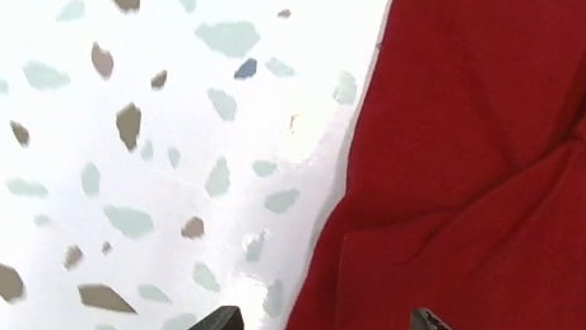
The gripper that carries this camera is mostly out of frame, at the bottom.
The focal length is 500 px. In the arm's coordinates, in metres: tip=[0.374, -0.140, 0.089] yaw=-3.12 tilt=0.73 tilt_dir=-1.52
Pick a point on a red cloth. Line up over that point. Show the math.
Red cloth: pixel (549, 181)
Going straight down, the gripper lands at: (334, 278)
Offset right in the picture: about 0.087 m
Offset up in the picture: about 0.041 m
Picture right, in the arm's axes = (cos(yaw), sin(yaw)) = (cos(-3.12), sin(-3.12)) = (-1.000, -0.022)
Picture up, in the arm's axes = (-sin(yaw), cos(yaw)) = (0.022, -1.000)
Move = offset right * picture right + offset up * picture up = 0.087 * (-1.000, -0.022) + 0.041 * (0.022, -1.000) = (-0.086, -0.043) m
Target = tip + move = (0.374, -0.140) + (-0.086, -0.043) = (0.288, -0.183) m
Distance to move = sqrt((-0.086)^2 + (-0.043)^2) = 0.096 m
Lined up before the move (within 0.02 m)? 0.096 >= 0.02, so no
